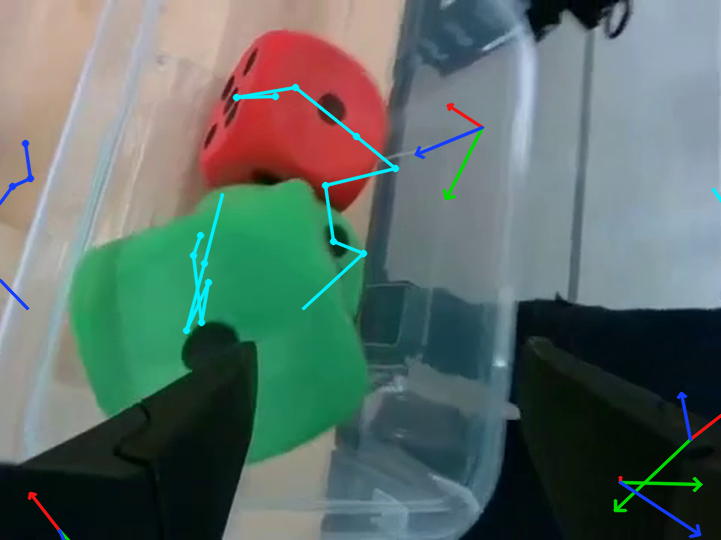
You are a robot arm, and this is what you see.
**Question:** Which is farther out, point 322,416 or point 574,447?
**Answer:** point 322,416

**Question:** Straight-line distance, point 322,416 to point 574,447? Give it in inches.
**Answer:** 3.4 inches

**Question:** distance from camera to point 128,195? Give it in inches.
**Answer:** 10.5 inches

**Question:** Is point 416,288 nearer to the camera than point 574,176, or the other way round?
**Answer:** point 416,288

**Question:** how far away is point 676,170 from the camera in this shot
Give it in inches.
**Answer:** 108.4 inches

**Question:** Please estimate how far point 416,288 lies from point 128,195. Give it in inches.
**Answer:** 6.9 inches

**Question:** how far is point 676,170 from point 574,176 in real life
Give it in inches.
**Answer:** 40.7 inches

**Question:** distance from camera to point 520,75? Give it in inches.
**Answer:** 10.4 inches

